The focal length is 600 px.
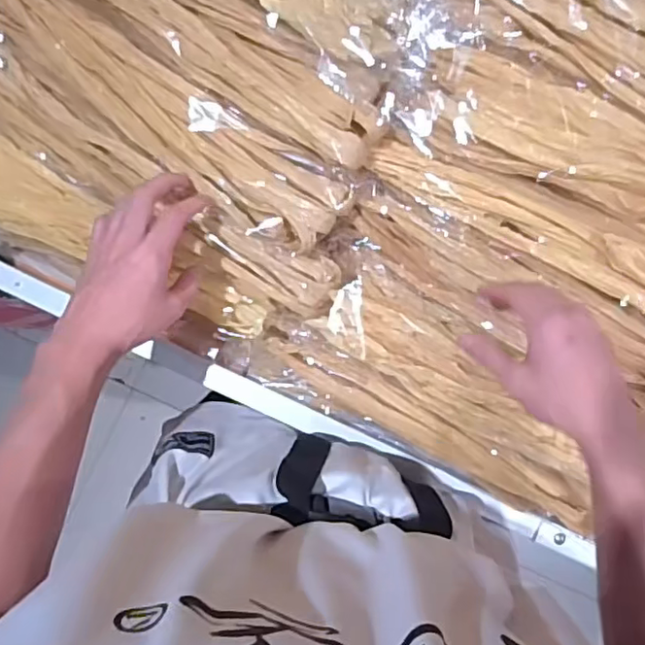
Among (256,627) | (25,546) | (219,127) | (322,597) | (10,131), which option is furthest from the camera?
(10,131)

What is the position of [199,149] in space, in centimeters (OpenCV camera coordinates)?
(-10.5, -15.3, 56.0)

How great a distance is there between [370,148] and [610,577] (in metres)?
0.399

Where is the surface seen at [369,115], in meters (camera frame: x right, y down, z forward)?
(0.044, -0.175, 0.516)

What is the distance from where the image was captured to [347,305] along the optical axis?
0.554 m

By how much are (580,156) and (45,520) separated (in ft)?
1.620

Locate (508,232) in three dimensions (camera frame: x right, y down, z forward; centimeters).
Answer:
(17.0, -8.0, 52.4)

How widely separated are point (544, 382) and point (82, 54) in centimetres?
49.1

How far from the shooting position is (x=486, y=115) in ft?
1.619

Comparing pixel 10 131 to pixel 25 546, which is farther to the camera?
pixel 10 131

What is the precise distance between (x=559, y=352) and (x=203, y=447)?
0.331 metres

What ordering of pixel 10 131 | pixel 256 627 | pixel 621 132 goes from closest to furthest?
pixel 256 627, pixel 621 132, pixel 10 131

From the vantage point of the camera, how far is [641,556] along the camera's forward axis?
374mm

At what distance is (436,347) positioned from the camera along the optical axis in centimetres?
53.2

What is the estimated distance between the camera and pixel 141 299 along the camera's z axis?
0.490m

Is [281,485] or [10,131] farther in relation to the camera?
[10,131]

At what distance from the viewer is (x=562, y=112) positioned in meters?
0.490

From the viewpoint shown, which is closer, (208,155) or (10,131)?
(208,155)

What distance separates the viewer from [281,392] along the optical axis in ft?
2.121

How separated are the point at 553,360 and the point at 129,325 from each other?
32.0 cm

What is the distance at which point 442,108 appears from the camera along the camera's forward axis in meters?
0.506

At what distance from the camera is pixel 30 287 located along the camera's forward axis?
26.71 inches
